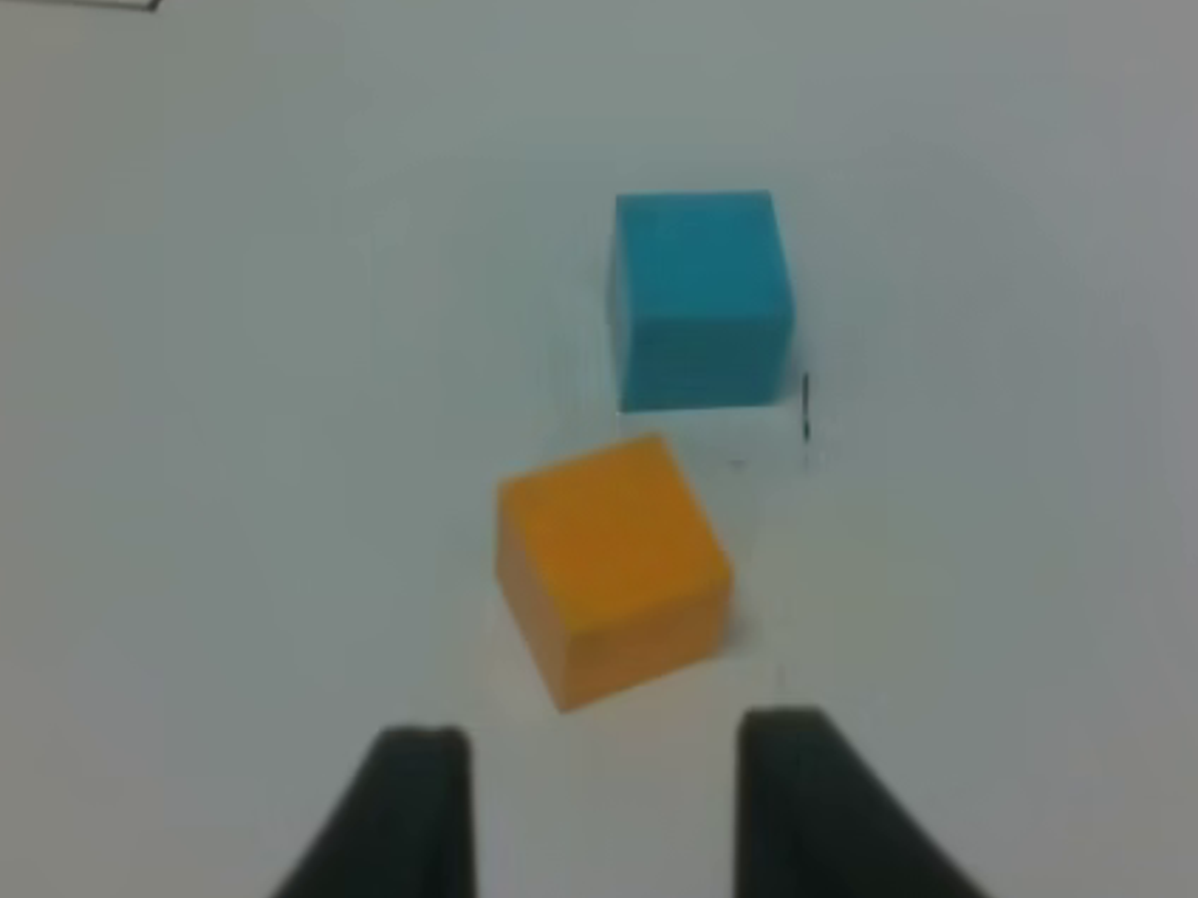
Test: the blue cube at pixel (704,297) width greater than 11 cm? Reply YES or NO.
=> NO
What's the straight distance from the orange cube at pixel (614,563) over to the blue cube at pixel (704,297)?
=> 7.9 cm
